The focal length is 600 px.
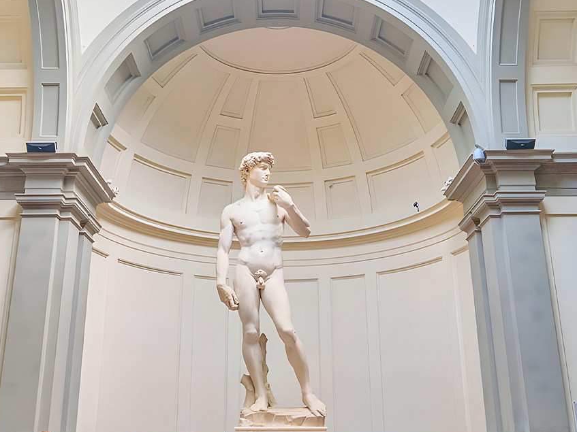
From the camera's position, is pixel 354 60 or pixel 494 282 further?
pixel 354 60

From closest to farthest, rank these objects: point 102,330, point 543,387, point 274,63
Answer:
point 543,387
point 102,330
point 274,63

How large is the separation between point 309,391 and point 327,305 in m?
6.59

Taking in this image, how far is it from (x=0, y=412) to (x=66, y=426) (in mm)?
1182

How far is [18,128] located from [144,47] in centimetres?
261

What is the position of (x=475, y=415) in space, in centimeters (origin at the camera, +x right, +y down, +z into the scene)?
(345, 371, 1106)

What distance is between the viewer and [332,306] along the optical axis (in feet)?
44.5

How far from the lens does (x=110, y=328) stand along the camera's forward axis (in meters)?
11.8

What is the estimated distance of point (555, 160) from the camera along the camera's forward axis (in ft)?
29.8

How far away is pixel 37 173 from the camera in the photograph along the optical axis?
8828mm

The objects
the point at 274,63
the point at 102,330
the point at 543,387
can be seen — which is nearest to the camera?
the point at 543,387

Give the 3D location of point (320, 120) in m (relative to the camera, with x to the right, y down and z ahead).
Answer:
(0.74, -2.26, 14.27)

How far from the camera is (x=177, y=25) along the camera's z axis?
35.5 feet

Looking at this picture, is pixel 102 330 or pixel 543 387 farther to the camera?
pixel 102 330

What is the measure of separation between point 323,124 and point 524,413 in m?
8.29

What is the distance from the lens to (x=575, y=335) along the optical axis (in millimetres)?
8368

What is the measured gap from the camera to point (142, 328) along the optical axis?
12383 millimetres

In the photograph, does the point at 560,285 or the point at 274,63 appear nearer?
the point at 560,285

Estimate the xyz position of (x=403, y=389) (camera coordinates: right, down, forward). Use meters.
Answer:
(2.40, 3.65, 12.45)

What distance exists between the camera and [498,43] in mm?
9508

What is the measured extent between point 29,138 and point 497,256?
24.0 feet

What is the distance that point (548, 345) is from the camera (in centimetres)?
814

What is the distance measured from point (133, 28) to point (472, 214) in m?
6.35
